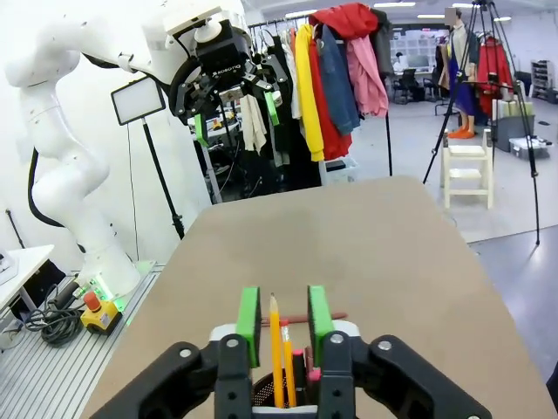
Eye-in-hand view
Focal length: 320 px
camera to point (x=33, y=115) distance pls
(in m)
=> Somewhere near 0.574 m.
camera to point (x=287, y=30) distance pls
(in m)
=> Somewhere near 1.568 m.
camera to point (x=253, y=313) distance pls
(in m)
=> Somewhere near 0.123 m.
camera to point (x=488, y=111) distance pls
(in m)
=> Somewhere near 3.085 m.
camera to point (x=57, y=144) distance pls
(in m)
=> Somewhere near 0.638 m.
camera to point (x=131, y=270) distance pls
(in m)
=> Somewhere near 0.831 m.
